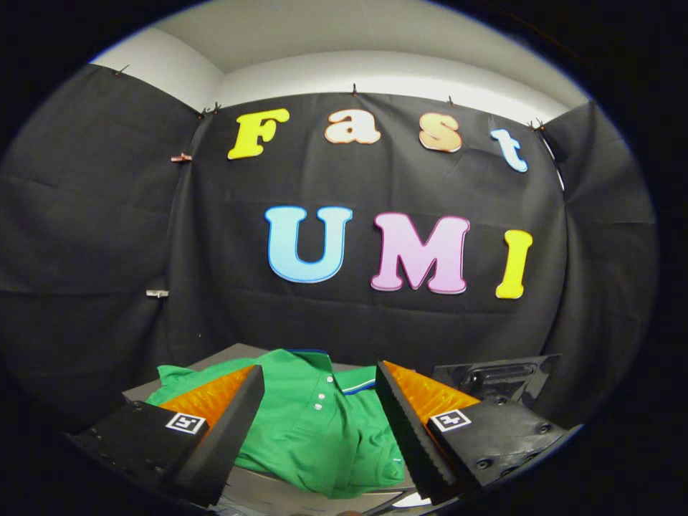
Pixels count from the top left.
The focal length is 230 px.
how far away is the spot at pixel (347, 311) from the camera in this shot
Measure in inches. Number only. 36.3
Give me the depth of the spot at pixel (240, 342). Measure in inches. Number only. 38.7
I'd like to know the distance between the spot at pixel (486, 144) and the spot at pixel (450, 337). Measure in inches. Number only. 41.2
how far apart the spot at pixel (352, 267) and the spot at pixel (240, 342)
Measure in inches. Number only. 26.8
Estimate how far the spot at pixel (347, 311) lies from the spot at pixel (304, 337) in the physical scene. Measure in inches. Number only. 9.1
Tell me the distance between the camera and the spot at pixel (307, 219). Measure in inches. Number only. 38.2
